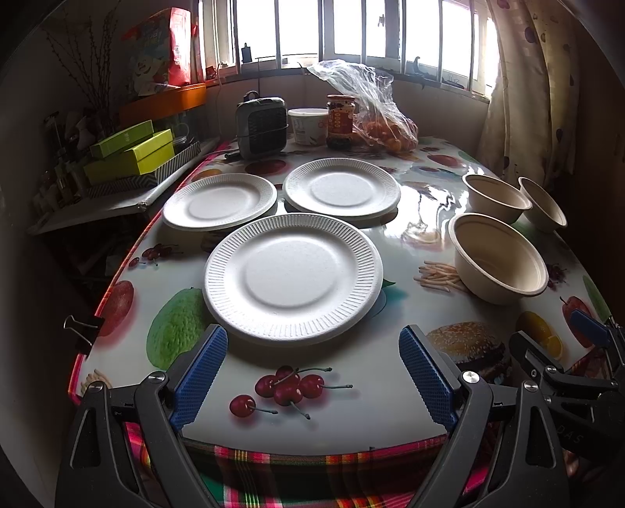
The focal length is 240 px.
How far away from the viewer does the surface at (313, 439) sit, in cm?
12.7 cm

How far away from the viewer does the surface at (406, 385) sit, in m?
0.151 m

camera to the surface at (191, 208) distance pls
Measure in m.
0.324 m

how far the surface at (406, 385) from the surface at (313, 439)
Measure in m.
0.077 m

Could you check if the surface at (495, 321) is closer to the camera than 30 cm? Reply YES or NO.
YES

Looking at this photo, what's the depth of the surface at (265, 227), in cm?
28.2 cm

